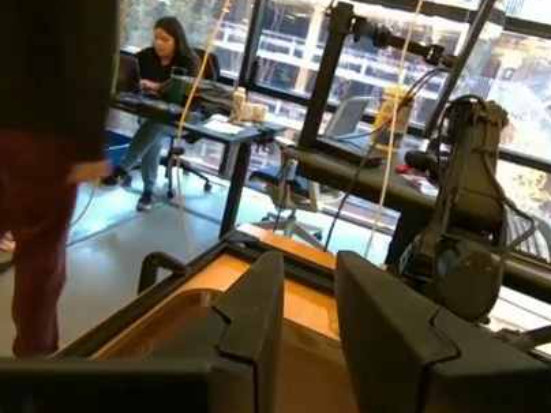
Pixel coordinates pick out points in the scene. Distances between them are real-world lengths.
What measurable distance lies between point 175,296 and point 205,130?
4.916ft

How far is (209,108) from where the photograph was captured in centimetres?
237.1

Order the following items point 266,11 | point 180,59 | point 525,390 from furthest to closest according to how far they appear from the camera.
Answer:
point 266,11 > point 180,59 > point 525,390

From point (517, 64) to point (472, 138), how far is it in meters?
2.903

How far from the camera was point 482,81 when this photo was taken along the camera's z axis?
3.203 metres

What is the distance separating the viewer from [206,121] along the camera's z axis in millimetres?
2243

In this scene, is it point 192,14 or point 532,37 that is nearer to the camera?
point 532,37

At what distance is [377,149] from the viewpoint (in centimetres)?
131.4

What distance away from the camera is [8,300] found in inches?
71.36

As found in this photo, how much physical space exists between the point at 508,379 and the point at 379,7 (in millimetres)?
3603

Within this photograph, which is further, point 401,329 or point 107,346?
point 107,346

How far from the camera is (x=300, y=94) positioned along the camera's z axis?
356.7cm

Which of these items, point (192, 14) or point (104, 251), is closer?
point (104, 251)

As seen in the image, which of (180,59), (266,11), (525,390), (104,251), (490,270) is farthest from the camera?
(266,11)

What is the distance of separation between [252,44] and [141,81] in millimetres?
1216

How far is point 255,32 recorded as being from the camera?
3.485 m

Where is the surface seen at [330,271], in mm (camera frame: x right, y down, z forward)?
(107, 129, 880)

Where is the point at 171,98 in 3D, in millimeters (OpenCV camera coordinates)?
(-565, -581, 2345)

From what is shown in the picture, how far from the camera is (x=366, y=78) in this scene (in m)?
3.047

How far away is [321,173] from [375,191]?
0.150m

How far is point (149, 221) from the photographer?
110.84 inches

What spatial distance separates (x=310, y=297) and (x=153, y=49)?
2646 millimetres

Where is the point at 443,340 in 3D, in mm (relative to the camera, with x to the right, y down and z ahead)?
(25, 20, 67)
